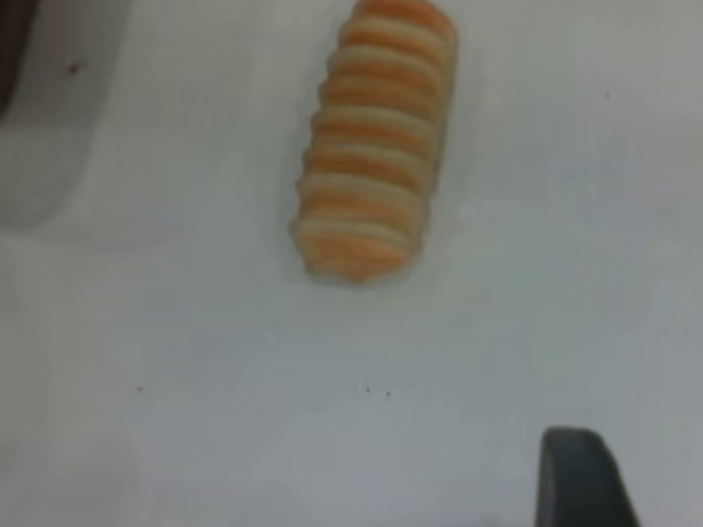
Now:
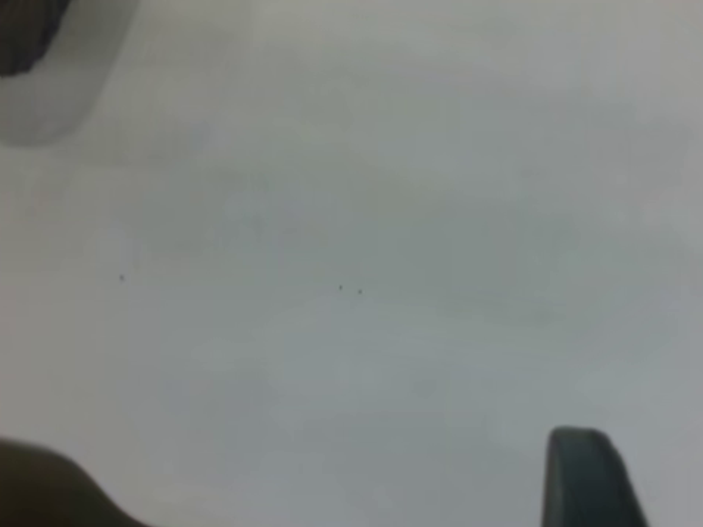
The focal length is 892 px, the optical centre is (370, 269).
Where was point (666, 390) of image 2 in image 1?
out of view
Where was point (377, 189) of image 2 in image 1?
[403, 277]
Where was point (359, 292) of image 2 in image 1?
[388, 395]
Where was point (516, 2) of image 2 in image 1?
[548, 50]
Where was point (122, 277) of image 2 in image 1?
[143, 390]
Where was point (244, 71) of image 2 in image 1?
[258, 150]
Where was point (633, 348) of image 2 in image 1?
[682, 446]
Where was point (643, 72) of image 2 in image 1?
[689, 125]
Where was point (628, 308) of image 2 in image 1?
[677, 401]
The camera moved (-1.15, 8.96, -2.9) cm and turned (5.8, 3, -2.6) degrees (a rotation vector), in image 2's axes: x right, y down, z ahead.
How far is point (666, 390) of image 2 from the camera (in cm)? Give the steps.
Match in image 1: out of view, so can't triangulate
Estimated depth ≈ 42.7 cm
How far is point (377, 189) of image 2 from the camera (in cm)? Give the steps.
Match in image 1: (403, 277)
Lens distortion: small
With the camera's turn undone = (403, 277) rotated by (-5.8, -3, 2.6) degrees = (354, 368)
Shift in y = 368 - 189 = 179 px
Pixels from centre = 368 - 269 = 99 px
Depth = (focal length × move down - pixels from centre × move ahead) / shift = (892 × 8.96 - 99 × (-2.9)) / 179 = (7992.32 - (-287.1)) / 179 = 8279.42 / 179 = 46.3 cm
